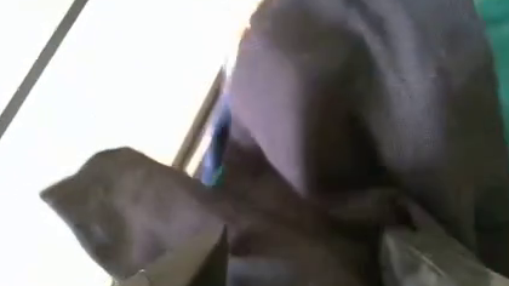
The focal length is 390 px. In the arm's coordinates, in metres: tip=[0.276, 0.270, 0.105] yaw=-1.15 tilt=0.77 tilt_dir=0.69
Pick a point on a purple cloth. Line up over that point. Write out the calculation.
Purple cloth: at (369, 86)
Spot straight below the gripper: (313, 247)
Error right in the picture ≈ 0.021 m
Error up in the picture ≈ 0.038 m
Picture right, in the arm's axes = (cos(yaw), sin(yaw)) = (cos(-1.15), sin(-1.15)) = (0.408, -0.913)
Picture up, in the arm's axes = (-sin(yaw), cos(yaw)) = (0.913, 0.408)
Move = error right × picture right + error up × picture up = 0.021 × (0.408, -0.913) + 0.038 × (0.913, 0.408) = (0.043, -0.004) m
New position = tip + move = (0.276, 0.270) + (0.043, -0.004) = (0.319, 0.266) m
Distance to move = √(0.043² + (-0.004)²) = 0.043 m
Already lined up (within 0.02 m)? 0.043 ≥ 0.02, so no
